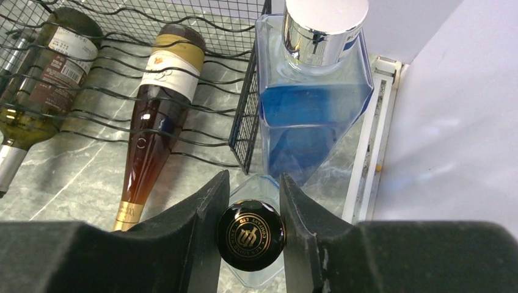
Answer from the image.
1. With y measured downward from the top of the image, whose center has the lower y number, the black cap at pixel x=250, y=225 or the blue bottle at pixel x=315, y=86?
The blue bottle
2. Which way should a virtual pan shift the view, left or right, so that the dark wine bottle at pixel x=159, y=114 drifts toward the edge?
Right
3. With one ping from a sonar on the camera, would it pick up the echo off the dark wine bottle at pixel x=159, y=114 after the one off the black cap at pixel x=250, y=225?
Yes
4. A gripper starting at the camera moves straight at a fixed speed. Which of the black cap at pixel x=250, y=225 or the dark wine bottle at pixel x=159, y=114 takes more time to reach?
The dark wine bottle
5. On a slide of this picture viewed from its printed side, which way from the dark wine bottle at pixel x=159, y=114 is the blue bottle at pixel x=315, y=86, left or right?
Right
